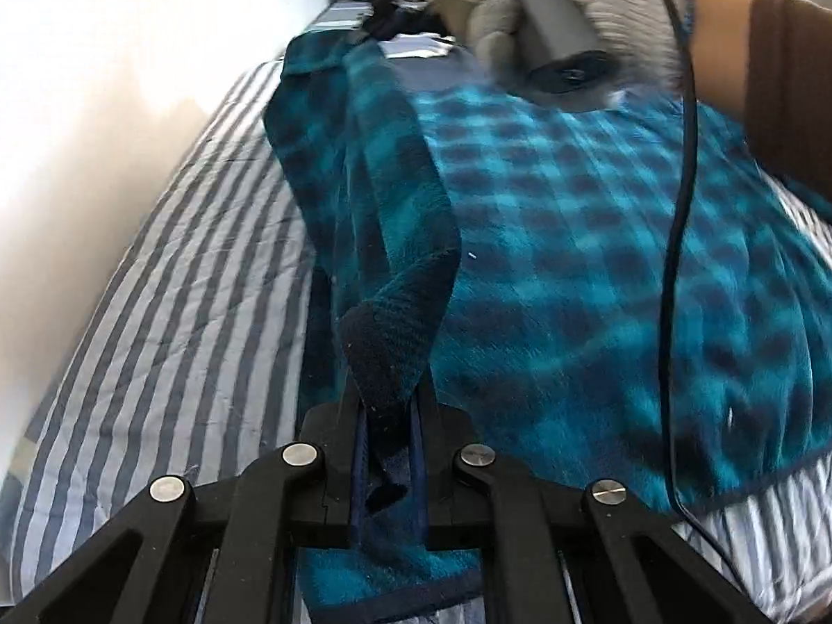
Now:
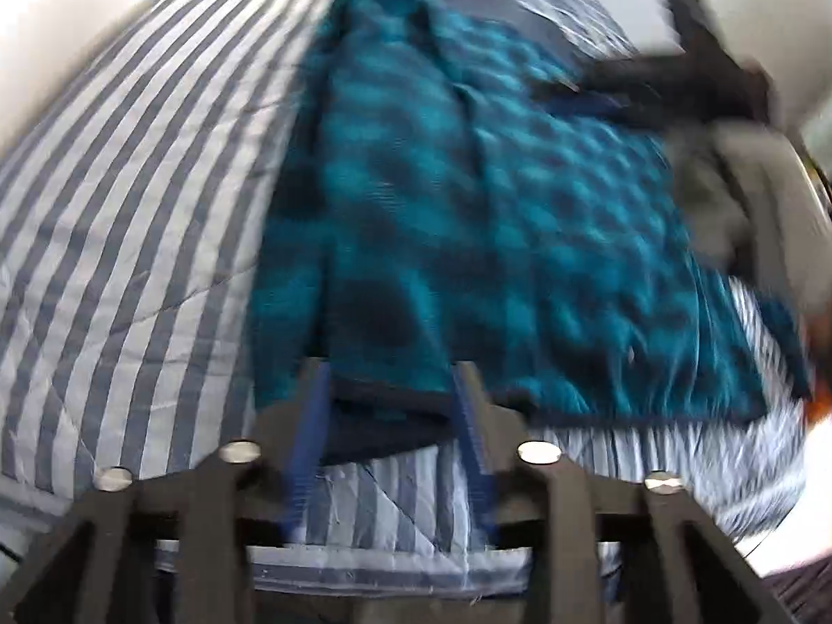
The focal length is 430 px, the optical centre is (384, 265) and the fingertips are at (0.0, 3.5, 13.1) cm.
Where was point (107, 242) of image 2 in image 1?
[160, 439]
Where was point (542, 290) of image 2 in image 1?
[613, 384]
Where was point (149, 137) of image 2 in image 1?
[183, 326]
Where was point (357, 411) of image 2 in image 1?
[414, 574]
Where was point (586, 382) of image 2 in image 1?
[677, 469]
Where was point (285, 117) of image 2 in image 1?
[304, 276]
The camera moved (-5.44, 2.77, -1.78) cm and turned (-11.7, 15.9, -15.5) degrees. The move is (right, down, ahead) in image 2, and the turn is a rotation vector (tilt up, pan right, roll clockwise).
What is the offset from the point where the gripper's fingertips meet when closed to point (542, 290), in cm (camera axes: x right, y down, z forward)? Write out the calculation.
Match in image 1: (613, 384)
Lens distortion: too large to triangulate
Depth ≈ 26.5 cm
Right of the camera ≈ 10.3 cm
Down from the camera ≈ 1.6 cm
From the fingertips = (right, down, depth) - fingertips = (10.3, 1.6, 26.5) - (0.0, 3.5, 13.1) = (10.3, -1.9, 13.4) cm
Between the fingers? no
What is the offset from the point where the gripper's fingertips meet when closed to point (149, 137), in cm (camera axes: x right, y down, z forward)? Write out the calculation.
Match in image 1: (183, 326)
Lens distortion: too large to triangulate
Depth ≈ 23.7 cm
Right of the camera ≈ -15.1 cm
Down from the camera ≈ -8.3 cm
From the fingertips = (right, down, depth) - fingertips = (-15.1, -8.3, 23.7) - (0.0, 3.5, 13.1) = (-15.1, -11.8, 10.6) cm
Between the fingers? no
